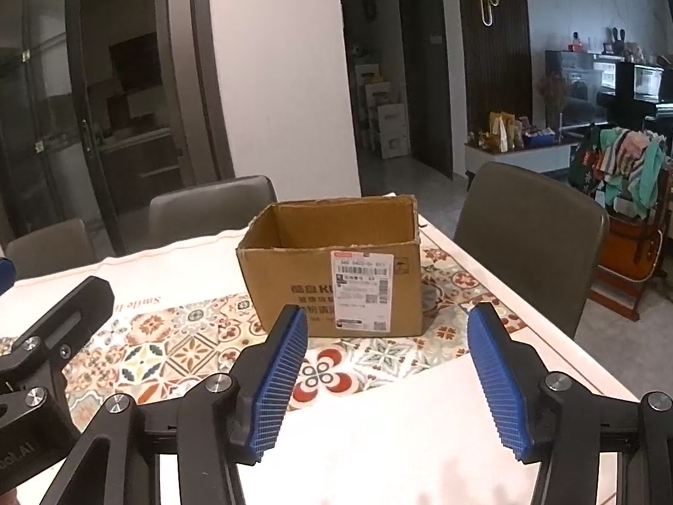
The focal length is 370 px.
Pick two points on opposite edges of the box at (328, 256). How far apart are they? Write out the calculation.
Real size ≈ 20.9 cm
Opposite edges: (326, 199), (333, 337)
Size in pixels = √((333 − 326)² + (337 − 199)²) = 138 px
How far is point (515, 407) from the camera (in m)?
0.072
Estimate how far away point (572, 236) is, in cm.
54.0
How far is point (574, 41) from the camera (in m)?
2.722
